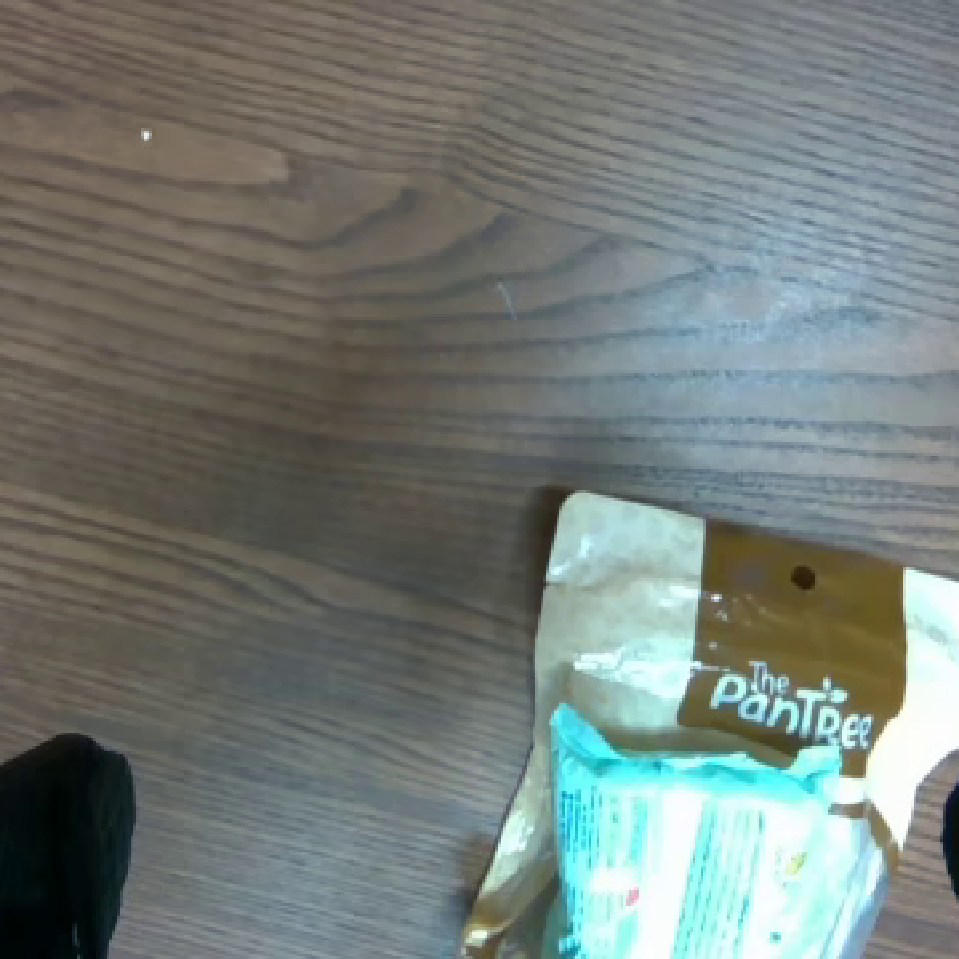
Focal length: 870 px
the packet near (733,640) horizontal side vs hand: right
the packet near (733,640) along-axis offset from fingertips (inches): 5.1
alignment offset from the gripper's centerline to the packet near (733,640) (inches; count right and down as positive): 2.3, 3.0
